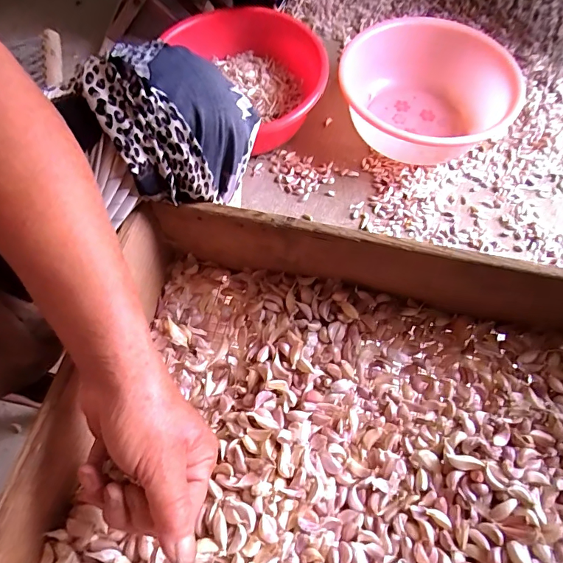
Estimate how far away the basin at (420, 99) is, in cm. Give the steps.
Edges: (340, 90), (526, 90)
Actual span ≈ 39.3 cm
Span in pixels = 526 − 340 = 186 px
Focal length ≈ 420 px
Distance from the camera = focal length × actual span ÷ span in pixels = 420 × 39.3 ÷ 186 = 88.7 cm
